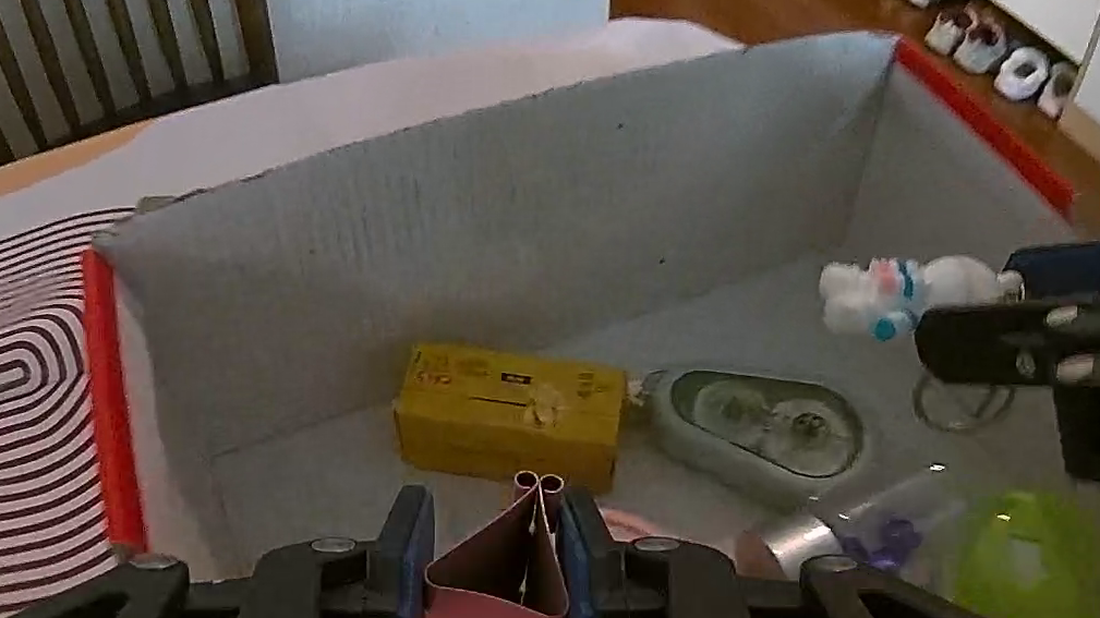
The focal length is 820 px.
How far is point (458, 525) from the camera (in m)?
0.262
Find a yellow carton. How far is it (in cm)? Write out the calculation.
Position in the image: (486, 413)
Endpoints: (396, 400), (617, 432)
Size in the image = √((617 - 396)² + (432 - 400)²) = 223 px
Real size ≈ 7.1 cm
Distance = focal length · real size / size in the image = 820 · 7.1 / 223 = 26.1 cm
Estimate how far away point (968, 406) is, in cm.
27.7
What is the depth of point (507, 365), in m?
0.266
